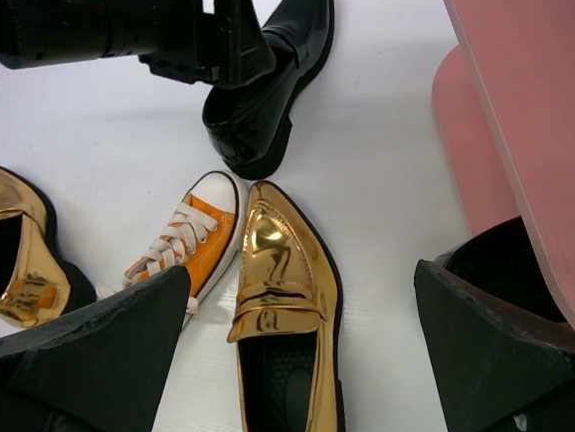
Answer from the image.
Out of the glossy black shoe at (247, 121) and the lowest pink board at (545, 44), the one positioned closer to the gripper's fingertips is the lowest pink board.
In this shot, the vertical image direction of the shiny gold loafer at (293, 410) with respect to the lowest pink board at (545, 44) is down.
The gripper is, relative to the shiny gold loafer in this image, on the right.
